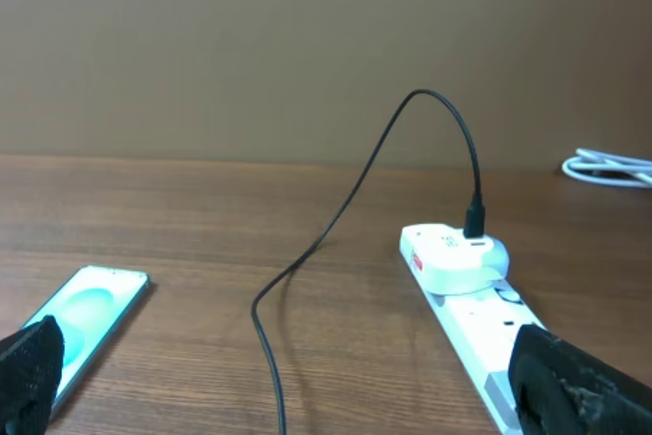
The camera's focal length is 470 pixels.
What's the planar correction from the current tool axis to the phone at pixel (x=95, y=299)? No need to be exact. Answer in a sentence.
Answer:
To center the phone at pixel (x=95, y=299) on the tool axis, the gripper moves 16 centimeters to the left and 18 centimeters down.
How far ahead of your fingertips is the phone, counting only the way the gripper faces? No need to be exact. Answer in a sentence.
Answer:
Along the gripper's pointing direction, the phone lies ahead of the fingertips by 23 centimeters.
